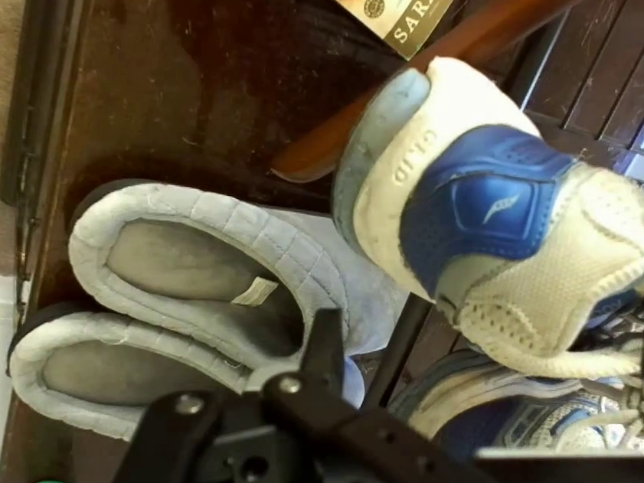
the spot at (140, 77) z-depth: 0.329 meters.
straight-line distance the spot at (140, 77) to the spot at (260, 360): 0.186 meters.
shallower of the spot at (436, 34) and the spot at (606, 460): The spot at (606, 460).
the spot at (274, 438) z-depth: 0.111 meters.
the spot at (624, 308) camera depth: 0.202 meters.
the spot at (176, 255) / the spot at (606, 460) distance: 0.306 meters.
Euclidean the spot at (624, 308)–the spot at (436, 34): 0.233 meters.
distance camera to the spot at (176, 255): 0.361 meters.
